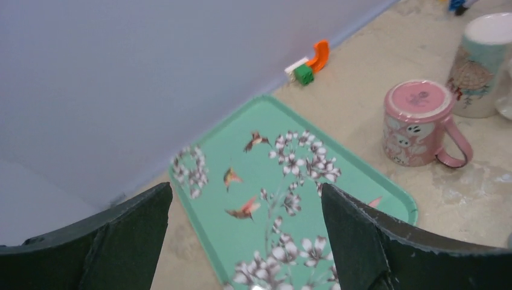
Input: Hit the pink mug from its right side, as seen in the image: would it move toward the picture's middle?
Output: Yes.
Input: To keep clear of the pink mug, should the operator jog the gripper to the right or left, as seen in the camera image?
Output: Left.
